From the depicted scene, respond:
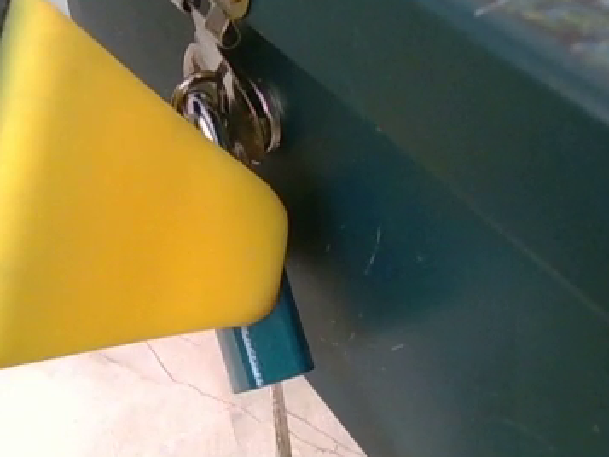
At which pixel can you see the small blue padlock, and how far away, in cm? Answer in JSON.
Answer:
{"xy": [266, 347], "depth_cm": 9.3}

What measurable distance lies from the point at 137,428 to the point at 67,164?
0.15 m

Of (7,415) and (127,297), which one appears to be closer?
(127,297)

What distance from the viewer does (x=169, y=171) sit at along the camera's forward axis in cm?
7.4

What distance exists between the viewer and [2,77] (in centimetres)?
6.2

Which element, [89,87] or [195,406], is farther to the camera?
[195,406]

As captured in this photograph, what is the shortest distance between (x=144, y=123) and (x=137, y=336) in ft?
0.08

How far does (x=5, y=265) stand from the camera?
0.06m

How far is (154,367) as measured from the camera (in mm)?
199

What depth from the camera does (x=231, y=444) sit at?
18.1 cm

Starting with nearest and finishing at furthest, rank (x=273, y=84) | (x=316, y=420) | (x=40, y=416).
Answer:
(x=273, y=84), (x=316, y=420), (x=40, y=416)

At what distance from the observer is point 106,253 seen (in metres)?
0.07

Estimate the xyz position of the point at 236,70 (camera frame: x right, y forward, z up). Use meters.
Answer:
(-0.011, 0.109, 0.025)

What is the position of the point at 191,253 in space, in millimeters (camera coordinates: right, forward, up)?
(-13, 78, -3)

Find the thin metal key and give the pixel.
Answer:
(285, 439)

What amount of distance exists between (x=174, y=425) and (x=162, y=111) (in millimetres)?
137

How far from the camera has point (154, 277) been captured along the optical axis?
0.07 meters

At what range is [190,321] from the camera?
0.08 metres

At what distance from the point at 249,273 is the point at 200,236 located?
0.01 meters
